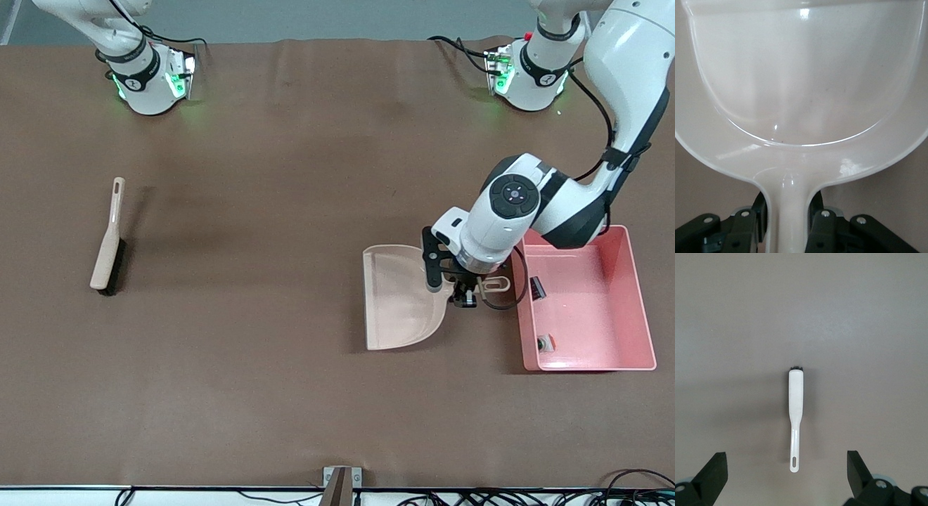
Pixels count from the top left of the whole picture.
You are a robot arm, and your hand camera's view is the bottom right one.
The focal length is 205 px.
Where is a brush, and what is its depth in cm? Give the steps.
Position in the image: (795, 396)
Edges: (795, 369), (795, 472)
Apparent size = 472 - 369 = 103 px
True size ≈ 28.5 cm
Distance = focal length · true size / apparent size = 205 · 28.5 / 103 = 56.7 cm
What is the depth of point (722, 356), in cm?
57.8
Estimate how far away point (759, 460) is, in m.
0.634
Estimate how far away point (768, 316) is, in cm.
55.6
